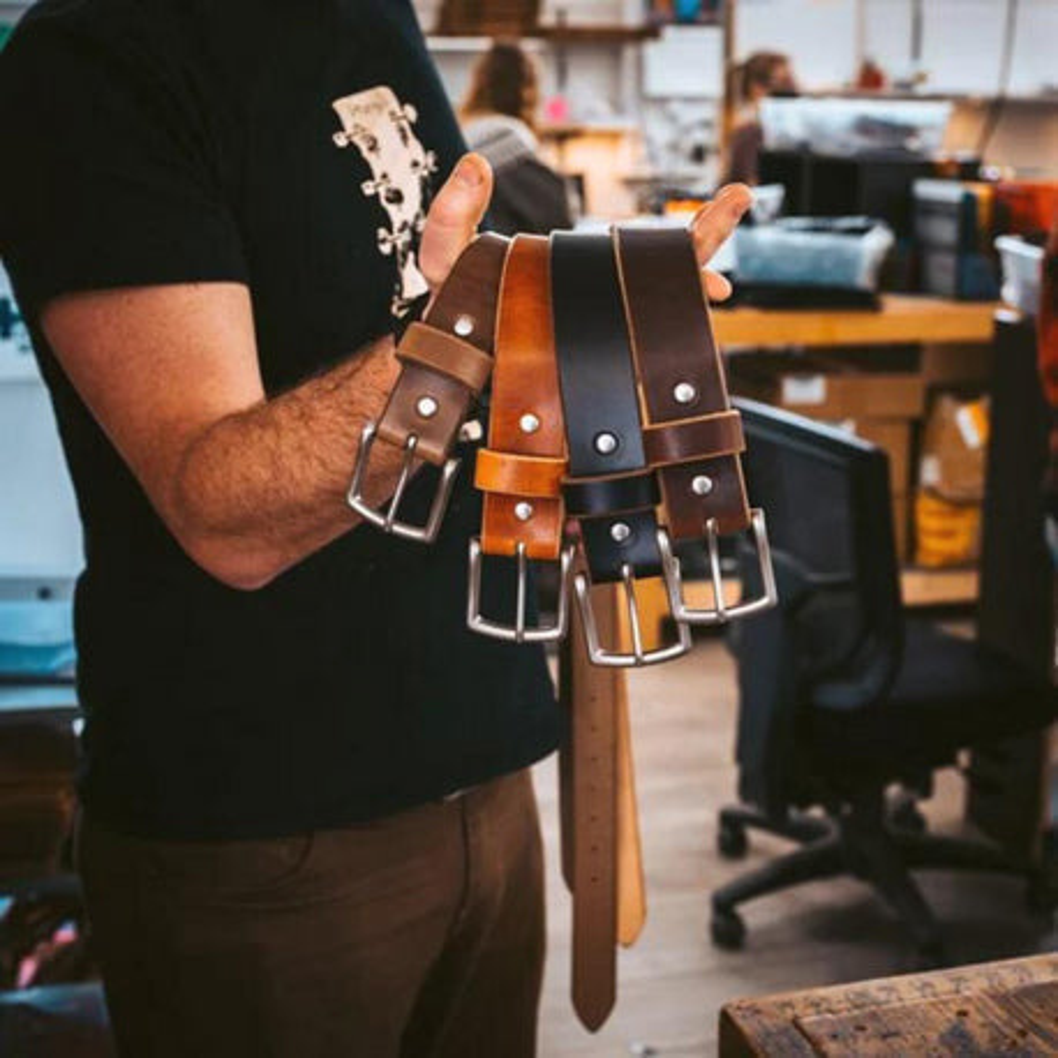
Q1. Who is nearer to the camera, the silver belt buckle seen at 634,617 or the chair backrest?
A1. The silver belt buckle

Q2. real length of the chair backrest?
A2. About 46 centimetres

